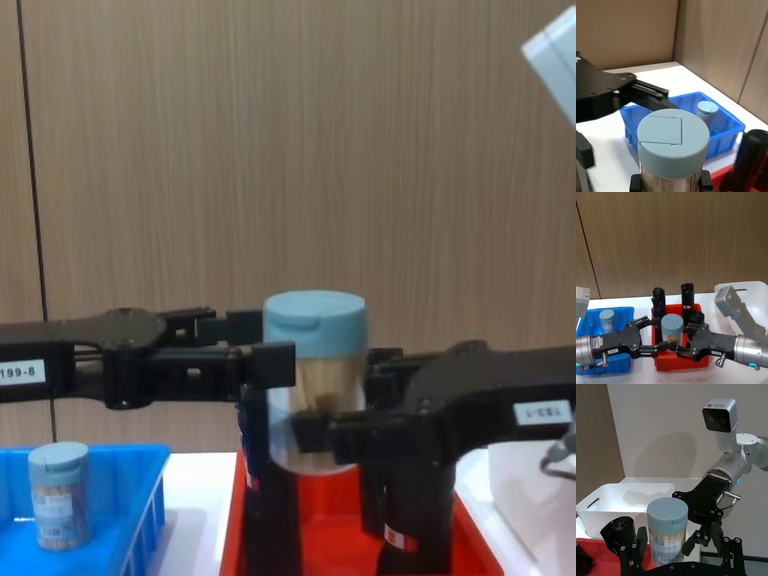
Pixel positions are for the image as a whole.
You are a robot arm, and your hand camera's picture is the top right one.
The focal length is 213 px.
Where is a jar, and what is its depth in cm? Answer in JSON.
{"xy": [672, 167], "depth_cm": 12.1}
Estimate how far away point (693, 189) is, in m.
0.14
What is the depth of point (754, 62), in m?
0.60
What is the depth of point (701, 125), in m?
0.14
